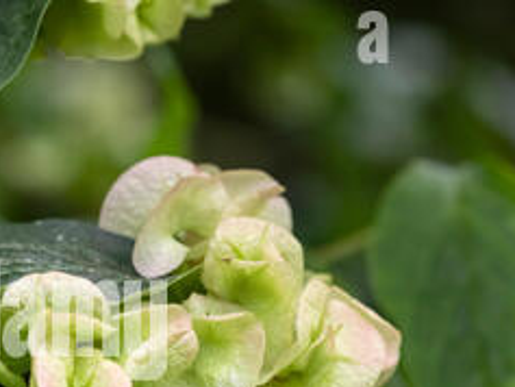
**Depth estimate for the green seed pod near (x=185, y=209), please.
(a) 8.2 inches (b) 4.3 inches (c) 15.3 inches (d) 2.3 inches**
c

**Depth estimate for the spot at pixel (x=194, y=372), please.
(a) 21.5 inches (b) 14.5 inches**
b

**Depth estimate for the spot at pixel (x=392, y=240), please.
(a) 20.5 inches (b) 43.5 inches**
a

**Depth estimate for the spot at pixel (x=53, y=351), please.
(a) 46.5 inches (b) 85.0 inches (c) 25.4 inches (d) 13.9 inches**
d

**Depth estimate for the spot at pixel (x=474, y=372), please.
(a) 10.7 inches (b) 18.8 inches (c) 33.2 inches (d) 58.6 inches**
b

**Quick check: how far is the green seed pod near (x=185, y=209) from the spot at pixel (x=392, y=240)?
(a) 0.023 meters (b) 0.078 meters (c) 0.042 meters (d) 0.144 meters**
d

